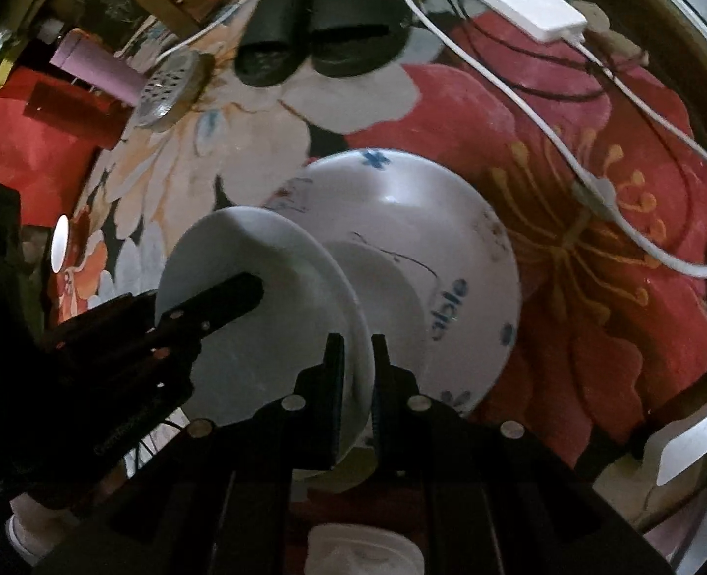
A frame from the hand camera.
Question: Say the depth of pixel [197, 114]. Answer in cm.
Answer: In this image, the depth of pixel [197, 114] is roughly 30.8 cm.

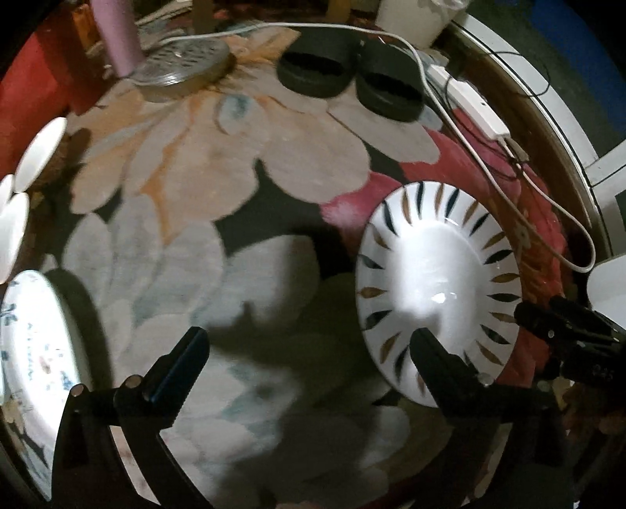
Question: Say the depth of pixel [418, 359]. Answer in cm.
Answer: In this image, the depth of pixel [418, 359] is roughly 9.8 cm.

